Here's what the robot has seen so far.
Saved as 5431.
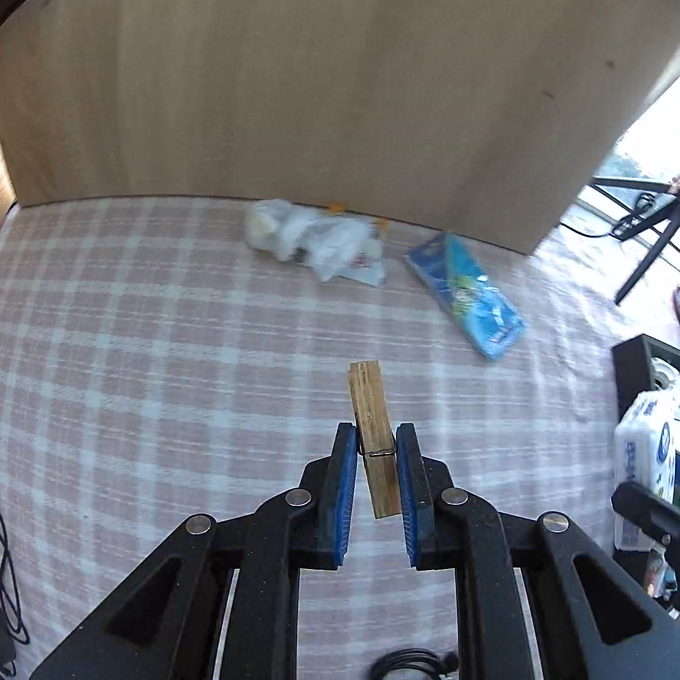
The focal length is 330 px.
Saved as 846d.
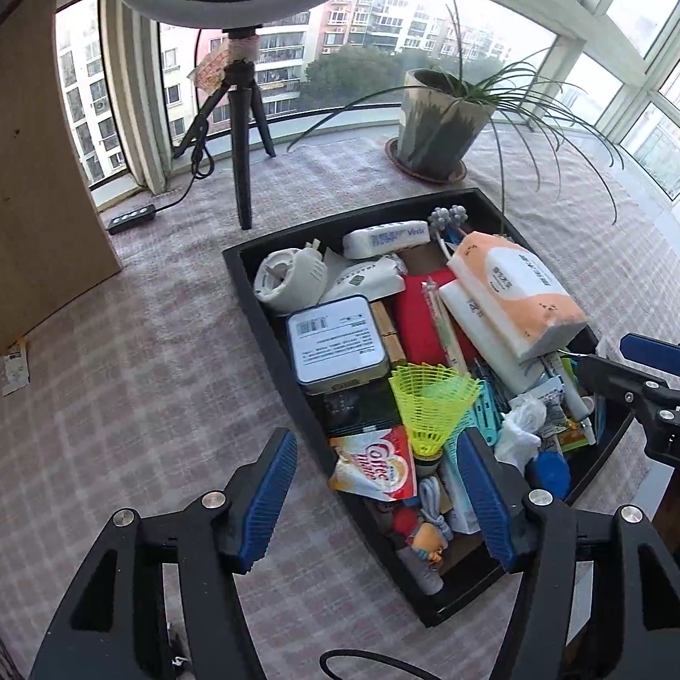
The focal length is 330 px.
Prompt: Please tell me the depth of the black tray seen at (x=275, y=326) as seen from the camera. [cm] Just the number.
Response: 27.2

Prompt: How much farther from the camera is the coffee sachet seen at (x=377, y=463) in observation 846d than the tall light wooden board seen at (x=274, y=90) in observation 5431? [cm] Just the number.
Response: 6.9

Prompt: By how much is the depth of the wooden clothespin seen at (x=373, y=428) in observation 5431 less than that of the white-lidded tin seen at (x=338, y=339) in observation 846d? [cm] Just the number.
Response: 15.7

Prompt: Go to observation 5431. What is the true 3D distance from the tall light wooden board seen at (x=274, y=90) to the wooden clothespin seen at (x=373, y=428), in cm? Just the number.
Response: 19.2

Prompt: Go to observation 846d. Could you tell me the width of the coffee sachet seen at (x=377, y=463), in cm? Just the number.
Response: 5.5

